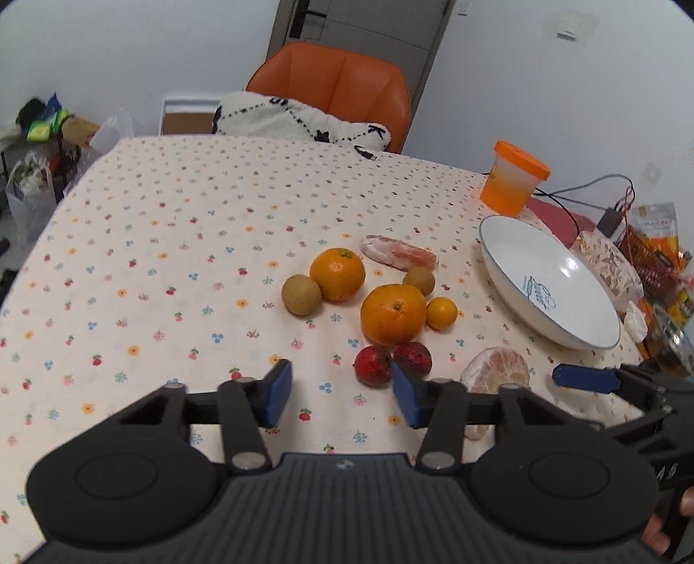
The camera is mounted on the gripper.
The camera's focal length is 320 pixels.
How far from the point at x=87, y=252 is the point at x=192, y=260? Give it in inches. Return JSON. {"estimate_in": 3.9}
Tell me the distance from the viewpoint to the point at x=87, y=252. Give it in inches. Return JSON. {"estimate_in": 7.9}
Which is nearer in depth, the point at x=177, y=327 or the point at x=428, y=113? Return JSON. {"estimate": "point at x=177, y=327"}
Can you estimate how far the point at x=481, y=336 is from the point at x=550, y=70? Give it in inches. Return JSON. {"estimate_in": 48.1}
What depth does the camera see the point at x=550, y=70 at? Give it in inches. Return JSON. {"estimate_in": 32.0}
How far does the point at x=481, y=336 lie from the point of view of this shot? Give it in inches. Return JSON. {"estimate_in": 9.8}
